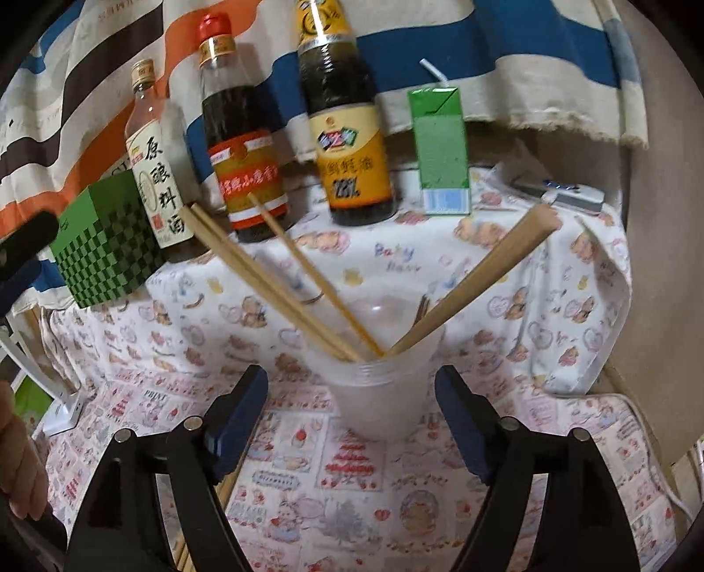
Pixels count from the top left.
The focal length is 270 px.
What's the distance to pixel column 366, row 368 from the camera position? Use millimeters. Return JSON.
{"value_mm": 150}
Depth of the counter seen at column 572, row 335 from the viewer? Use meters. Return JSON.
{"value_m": 0.249}
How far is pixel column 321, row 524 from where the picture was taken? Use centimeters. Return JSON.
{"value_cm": 14.5}
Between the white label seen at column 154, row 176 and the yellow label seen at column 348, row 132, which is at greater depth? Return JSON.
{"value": "white label"}
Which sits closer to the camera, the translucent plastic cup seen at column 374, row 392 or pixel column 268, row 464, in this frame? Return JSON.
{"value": "translucent plastic cup seen at column 374, row 392"}
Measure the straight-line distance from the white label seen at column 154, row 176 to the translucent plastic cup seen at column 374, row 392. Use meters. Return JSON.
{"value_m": 0.291}
